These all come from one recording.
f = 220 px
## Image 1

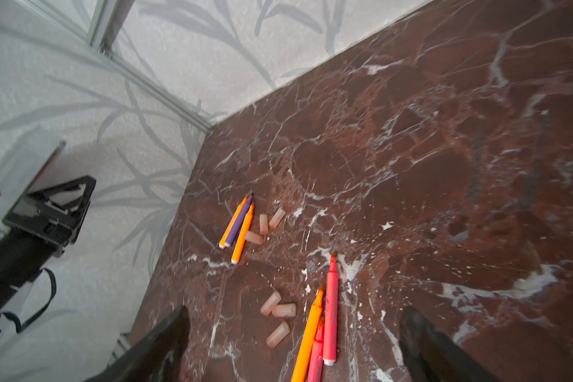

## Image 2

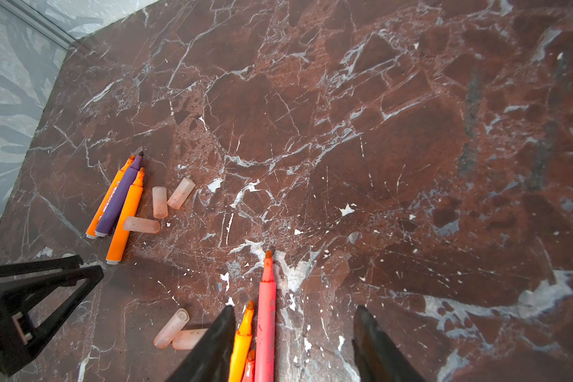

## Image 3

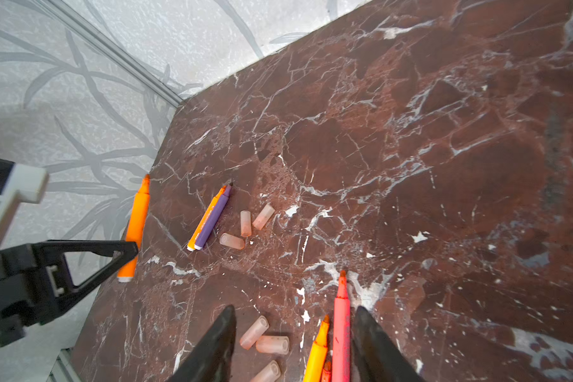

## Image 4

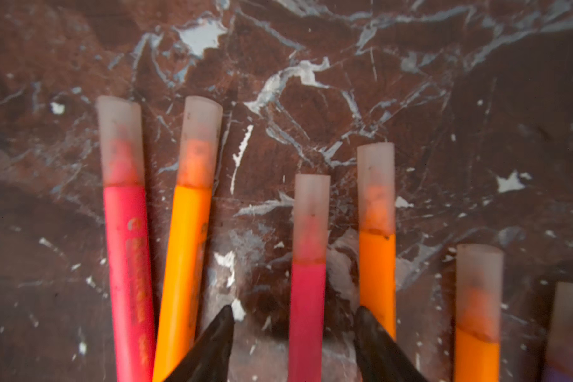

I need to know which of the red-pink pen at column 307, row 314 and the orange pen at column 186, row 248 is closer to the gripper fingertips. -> It's the red-pink pen.
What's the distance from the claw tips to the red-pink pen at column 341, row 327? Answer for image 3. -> About 13.8 cm straight-line.
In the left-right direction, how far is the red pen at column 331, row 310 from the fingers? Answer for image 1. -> Around 5.2 cm right.
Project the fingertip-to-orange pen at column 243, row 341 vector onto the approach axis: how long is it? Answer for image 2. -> I'd say 5.1 cm.
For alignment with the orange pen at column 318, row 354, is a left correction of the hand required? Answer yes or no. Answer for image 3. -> no
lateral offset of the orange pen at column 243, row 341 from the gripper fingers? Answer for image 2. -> Best guess: 4.0 cm left.
